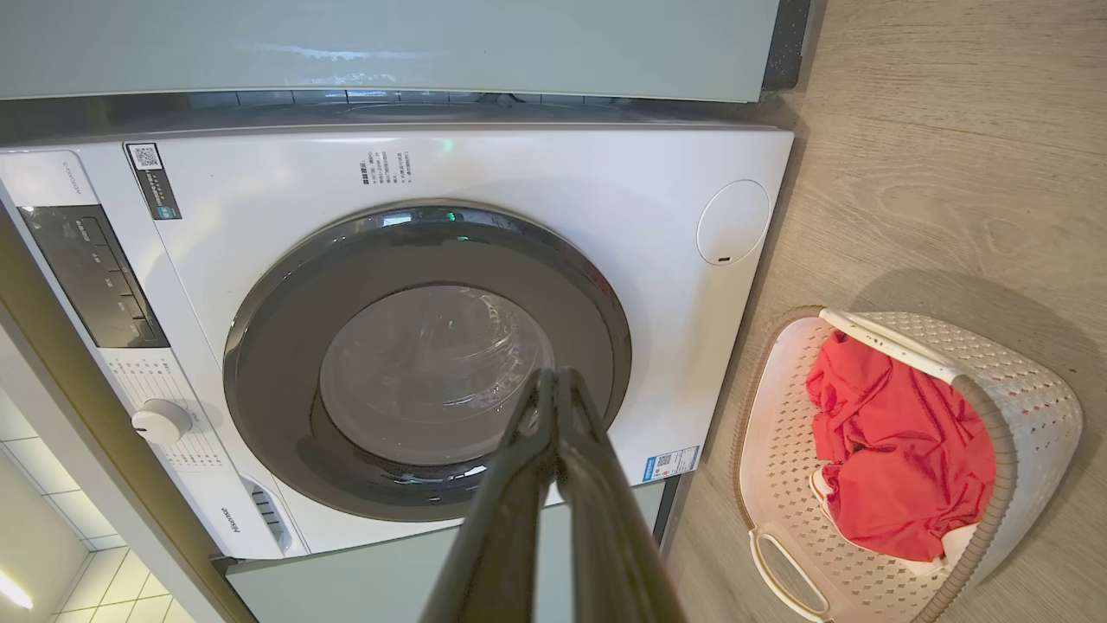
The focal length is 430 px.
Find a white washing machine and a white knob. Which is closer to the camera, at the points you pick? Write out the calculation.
White washing machine: at (324, 269), depth ≈ 41.6 cm
White knob: at (163, 422), depth ≈ 46.6 cm
Depths: 41.6 < 46.6
Closer to the camera: white washing machine
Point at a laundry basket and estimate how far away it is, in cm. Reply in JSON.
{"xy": [867, 587], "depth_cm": 40.3}
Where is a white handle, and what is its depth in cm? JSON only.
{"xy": [897, 344], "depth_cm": 29.2}
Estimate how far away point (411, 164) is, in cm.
42.0
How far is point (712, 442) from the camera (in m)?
0.795
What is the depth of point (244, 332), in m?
0.424
